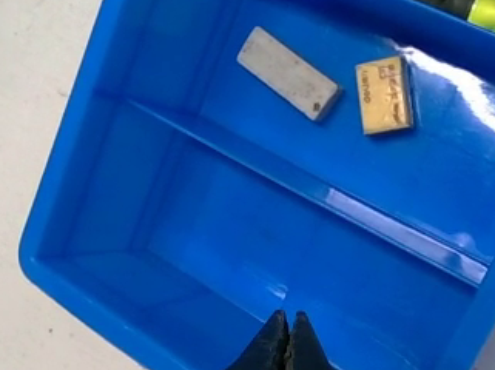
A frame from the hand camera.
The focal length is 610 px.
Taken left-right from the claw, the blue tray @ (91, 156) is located 9.6 centimetres to the left.
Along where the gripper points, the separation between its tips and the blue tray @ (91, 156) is 12.6 centimetres.
